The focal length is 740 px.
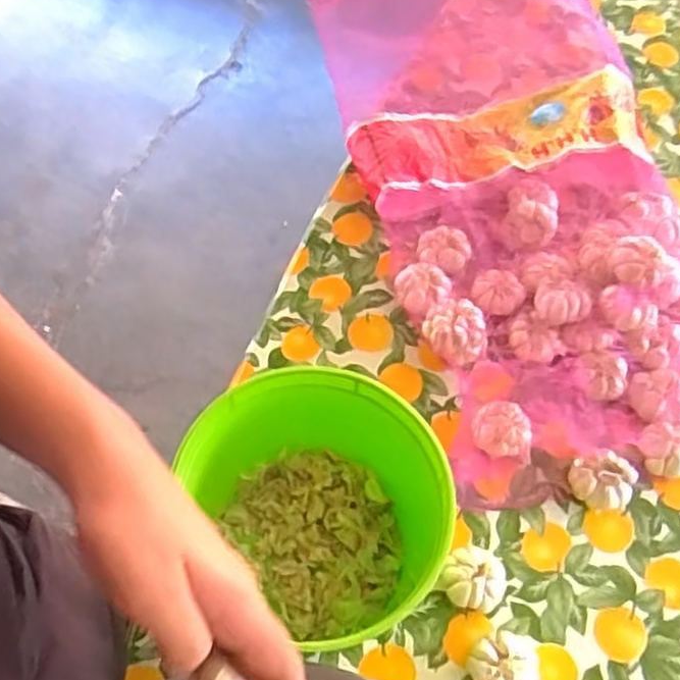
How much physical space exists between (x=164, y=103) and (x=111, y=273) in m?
0.531

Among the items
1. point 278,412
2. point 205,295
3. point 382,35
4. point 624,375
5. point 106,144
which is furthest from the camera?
point 106,144

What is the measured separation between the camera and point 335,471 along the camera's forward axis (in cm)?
68.9

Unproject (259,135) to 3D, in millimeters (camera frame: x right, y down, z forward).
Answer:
(-204, -514, 1854)

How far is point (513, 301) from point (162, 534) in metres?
0.549

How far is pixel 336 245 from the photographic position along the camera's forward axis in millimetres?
875

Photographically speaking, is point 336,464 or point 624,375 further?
point 624,375

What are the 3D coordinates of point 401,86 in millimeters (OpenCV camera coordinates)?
(80, -338, 1000)

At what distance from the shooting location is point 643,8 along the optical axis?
1114mm

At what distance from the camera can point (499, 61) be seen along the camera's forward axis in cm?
103.5

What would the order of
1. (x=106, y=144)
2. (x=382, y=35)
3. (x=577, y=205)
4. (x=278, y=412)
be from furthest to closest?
(x=106, y=144), (x=382, y=35), (x=577, y=205), (x=278, y=412)

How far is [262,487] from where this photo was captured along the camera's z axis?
2.289ft

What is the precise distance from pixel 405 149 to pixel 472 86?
20.4cm

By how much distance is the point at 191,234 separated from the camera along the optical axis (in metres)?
1.726

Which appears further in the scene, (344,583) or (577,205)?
(577,205)

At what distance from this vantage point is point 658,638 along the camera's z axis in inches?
26.56

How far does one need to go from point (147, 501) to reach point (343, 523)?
1.145 feet

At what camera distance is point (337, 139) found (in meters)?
1.871

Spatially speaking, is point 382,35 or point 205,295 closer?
point 382,35

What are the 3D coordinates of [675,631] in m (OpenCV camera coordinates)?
(0.295, 0.258, 0.679)

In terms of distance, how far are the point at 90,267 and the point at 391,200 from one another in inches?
35.72

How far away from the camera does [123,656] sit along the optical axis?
545mm

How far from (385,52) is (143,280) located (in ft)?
2.663
